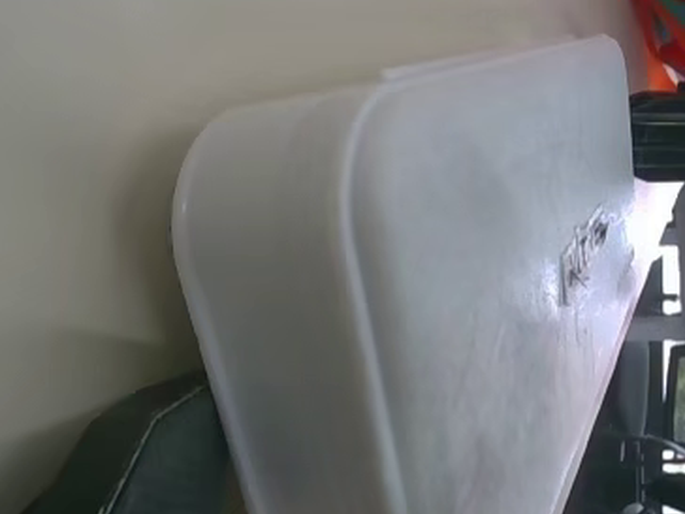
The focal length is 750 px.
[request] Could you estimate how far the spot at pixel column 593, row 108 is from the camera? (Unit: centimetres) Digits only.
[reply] 17.1
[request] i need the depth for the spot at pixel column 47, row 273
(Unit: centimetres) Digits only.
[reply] 8.5
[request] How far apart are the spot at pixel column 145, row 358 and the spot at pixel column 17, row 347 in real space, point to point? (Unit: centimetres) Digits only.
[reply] 1.7
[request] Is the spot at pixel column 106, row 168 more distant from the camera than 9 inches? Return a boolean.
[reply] false
